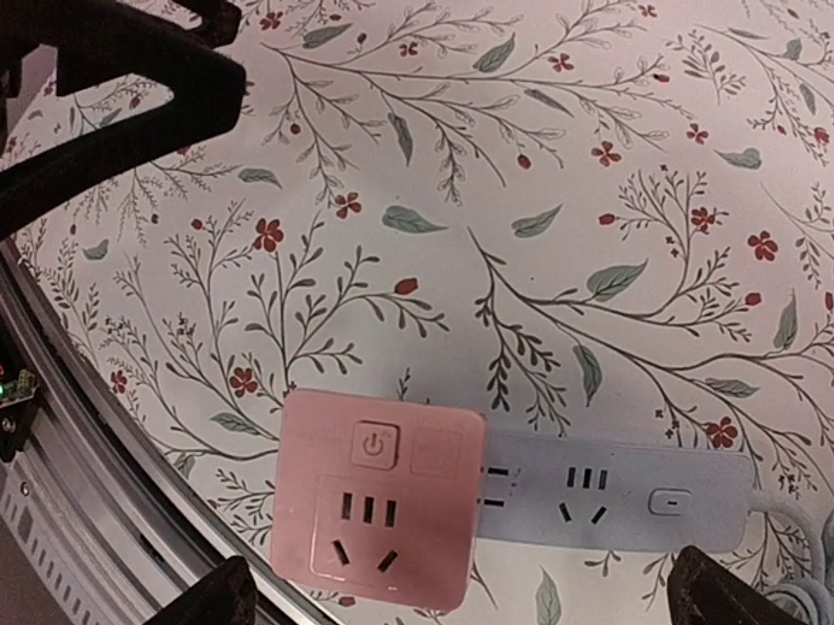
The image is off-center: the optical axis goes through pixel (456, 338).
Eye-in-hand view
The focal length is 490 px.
Work out the vector from the gripper's fingertips to the pink cube plug, giving x, y, z in centimetres along the camera axes x forward, y left, z up.
[3.4, 2.3, 0.9]
Work out the vector from the gripper's fingertips to the grey-blue socket strip, giving x, y, z in centimetres along the camera axes x forward, y left, z up.
[8.2, -5.8, -0.9]
